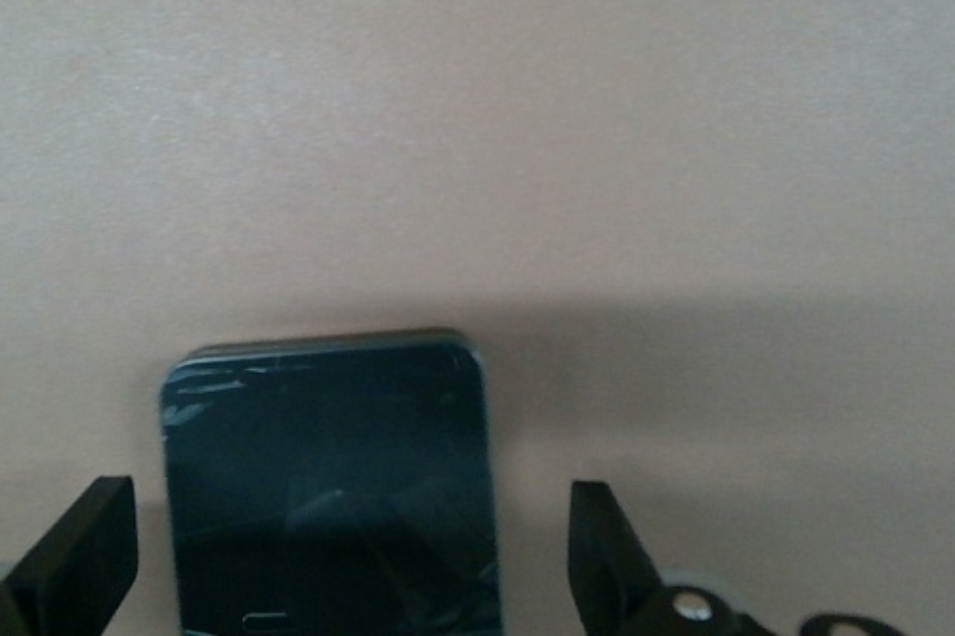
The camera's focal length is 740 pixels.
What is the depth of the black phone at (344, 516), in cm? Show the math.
Physical size ≈ 7.1 cm
Edge pixels: (173, 529), (493, 505)
Apparent size = √((493 - 173)² + (529 - 505)²) = 321 px
Distance from the camera = focal length · physical size / apparent size = 740 · 7.1 / 321 = 16.4 cm
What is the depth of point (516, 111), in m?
0.178
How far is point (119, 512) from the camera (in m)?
0.143
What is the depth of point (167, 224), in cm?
17.7
